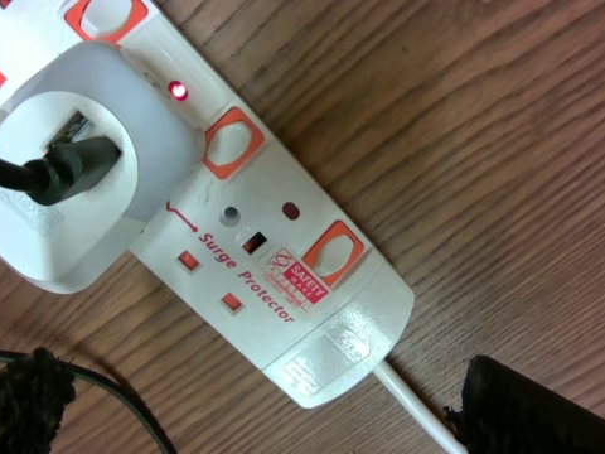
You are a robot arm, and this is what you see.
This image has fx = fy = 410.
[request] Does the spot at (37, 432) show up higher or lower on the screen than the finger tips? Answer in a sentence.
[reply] The spot at (37, 432) is lower in the photo.
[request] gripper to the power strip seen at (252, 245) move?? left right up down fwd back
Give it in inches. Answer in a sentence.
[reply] For the tool tip to get to the power strip seen at (252, 245), move it 0.2 inches to the left, 0.2 inches up and 2.2 inches forward.
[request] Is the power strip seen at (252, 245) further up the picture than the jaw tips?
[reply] Yes.
